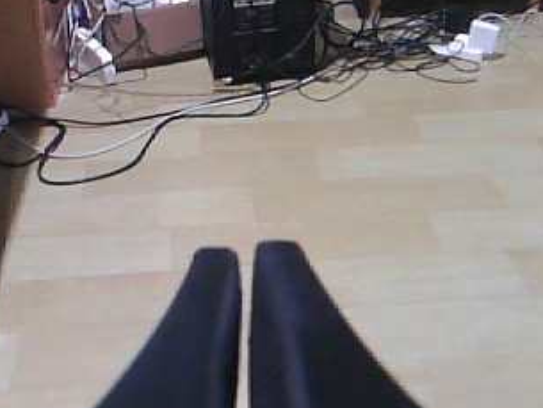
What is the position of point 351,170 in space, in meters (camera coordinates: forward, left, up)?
(1.820, -0.165, 0.069)

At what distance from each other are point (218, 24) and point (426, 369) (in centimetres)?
99.8

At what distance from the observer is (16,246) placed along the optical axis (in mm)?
1622

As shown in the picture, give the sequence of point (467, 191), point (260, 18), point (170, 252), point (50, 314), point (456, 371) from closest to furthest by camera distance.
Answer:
point (456, 371) < point (50, 314) < point (170, 252) < point (467, 191) < point (260, 18)

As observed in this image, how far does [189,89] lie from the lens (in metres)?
2.11

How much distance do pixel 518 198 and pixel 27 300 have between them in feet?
3.06

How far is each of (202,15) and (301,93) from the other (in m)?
0.33

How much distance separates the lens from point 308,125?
1.97 meters

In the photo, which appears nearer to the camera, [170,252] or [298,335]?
[298,335]

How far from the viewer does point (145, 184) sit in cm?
178.1

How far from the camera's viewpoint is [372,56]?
2251 mm

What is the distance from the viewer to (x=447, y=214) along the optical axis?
5.554ft

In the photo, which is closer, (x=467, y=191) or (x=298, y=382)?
(x=298, y=382)

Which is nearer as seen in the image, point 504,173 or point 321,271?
point 321,271

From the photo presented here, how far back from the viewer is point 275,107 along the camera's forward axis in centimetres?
204.0

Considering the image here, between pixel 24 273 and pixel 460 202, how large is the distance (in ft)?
2.69

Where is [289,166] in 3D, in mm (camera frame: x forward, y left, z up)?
(1835, -38, 77)

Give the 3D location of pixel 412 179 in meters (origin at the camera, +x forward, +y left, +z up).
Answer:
(1.793, -0.284, 0.051)

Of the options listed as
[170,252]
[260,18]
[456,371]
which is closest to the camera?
[456,371]

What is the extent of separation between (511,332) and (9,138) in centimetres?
112.1

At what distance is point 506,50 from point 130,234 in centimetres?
116.3

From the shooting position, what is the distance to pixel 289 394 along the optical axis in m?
0.08

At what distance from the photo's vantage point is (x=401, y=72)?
2183 millimetres
